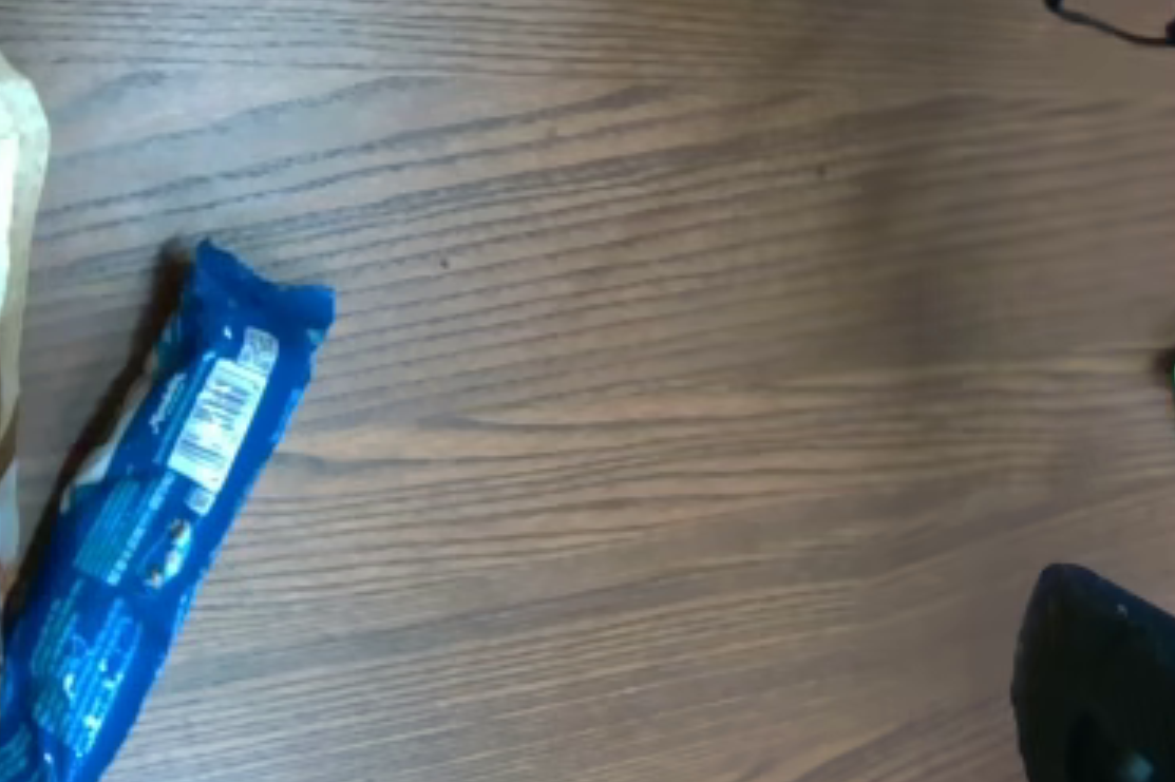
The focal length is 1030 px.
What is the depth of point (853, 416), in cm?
44.0
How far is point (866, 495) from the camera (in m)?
0.446
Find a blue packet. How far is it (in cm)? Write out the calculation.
Location: (156, 492)
Opposite edges: (62, 513), (197, 583)
Size in the image = √((197 − 62)² + (583 − 513)²) = 152 px
Real size ≈ 4.4 cm
Distance = focal length × real size ÷ size in the image = 1030 × 4.4 ÷ 152 = 29.8 cm
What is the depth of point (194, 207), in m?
0.328
